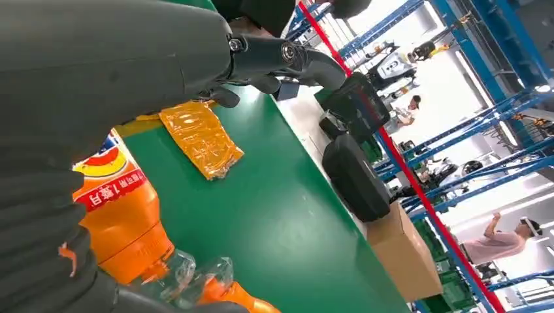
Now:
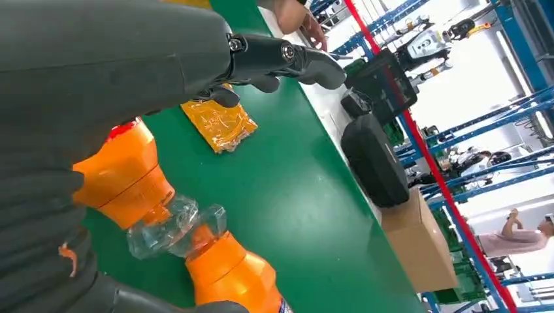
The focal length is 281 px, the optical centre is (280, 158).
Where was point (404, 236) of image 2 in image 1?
[389, 247]
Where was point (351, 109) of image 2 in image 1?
[329, 130]
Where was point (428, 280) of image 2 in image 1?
[415, 288]
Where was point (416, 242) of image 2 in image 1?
[401, 253]
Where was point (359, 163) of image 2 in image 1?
[341, 181]
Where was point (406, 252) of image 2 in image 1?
[392, 263]
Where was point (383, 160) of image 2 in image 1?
[363, 177]
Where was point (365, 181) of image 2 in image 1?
[348, 198]
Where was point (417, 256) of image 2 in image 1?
[403, 266]
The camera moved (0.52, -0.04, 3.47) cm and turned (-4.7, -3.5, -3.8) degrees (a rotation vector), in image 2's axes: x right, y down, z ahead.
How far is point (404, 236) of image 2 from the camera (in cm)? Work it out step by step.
Match in image 1: (389, 247)
Lens distortion: small
Corrected for the turn = (389, 247) rotated by (4.7, 3.5, 3.8) degrees = (401, 232)
Parallax in y = 232 - 236 = -4 px, too small to triangulate
Depth ≈ 75.8 cm
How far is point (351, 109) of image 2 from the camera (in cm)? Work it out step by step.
Match in image 1: (329, 130)
Lens distortion: small
Corrected for the turn = (329, 130) rotated by (4.7, 3.5, 3.8) degrees = (350, 110)
Parallax in x = 350 - 351 = -1 px, too small to triangulate
Depth ≈ 107.2 cm
